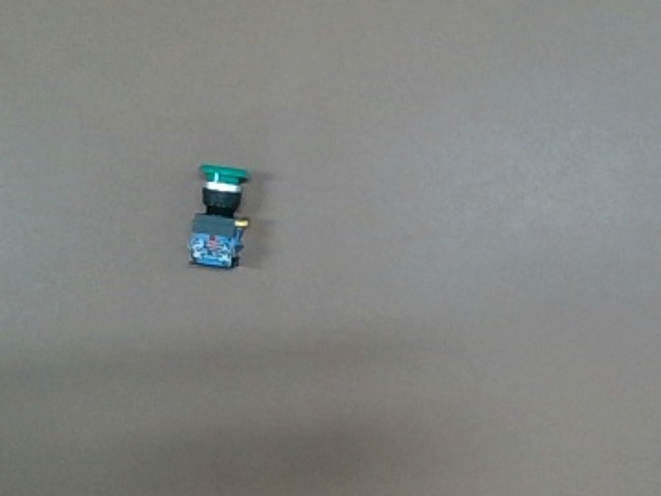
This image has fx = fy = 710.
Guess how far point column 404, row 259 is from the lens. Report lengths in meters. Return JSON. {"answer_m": 0.576}
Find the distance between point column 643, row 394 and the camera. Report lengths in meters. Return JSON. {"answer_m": 0.547}
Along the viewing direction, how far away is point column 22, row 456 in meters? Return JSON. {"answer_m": 0.624}
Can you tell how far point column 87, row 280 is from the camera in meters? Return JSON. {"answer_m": 0.615}
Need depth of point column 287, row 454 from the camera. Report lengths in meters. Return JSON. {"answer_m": 0.592}
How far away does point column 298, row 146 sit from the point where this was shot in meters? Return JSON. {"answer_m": 0.588}
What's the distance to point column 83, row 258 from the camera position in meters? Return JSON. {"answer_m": 0.615}
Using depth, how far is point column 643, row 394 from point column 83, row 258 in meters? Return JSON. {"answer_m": 0.474}
